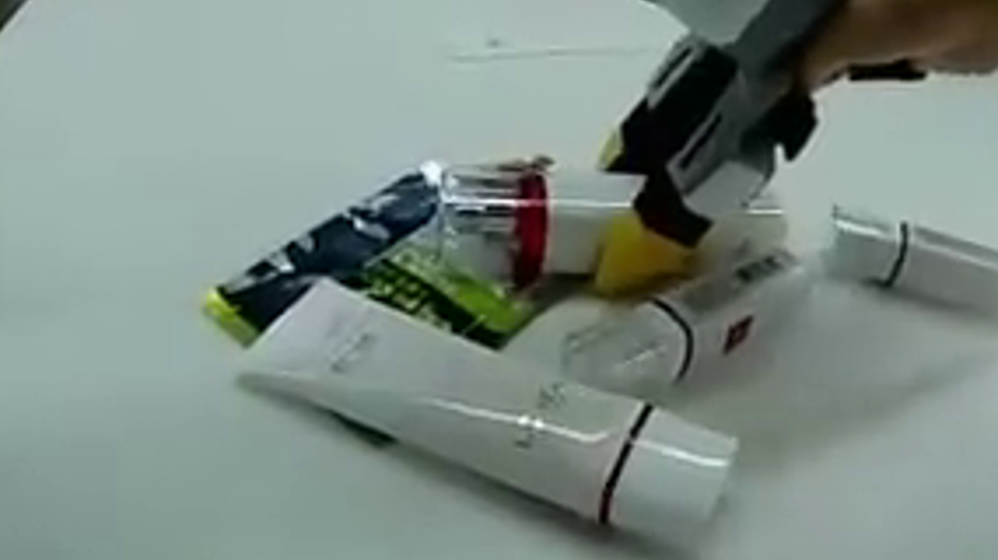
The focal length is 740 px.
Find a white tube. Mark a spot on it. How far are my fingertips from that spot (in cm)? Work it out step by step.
Where the fingertips would meet: pixel (564, 540), depth: about 12.4 cm
White tube: pixel (614, 460), depth: about 23.2 cm
Ahead = object depth - fingertip depth = 23.2 - 12.4 = 10.8 cm
Right of the fingertips: about 1.4 cm
Down from the fingertips: about 1.6 cm
Total distance = sqrt(ahead^2 + right^2 + down^2) = sqrt(10.8^2 + 1.4^2 + 1.6^2) = 11.0 cm
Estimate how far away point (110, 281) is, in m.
0.308
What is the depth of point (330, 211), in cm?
37.5
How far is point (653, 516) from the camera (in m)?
0.227
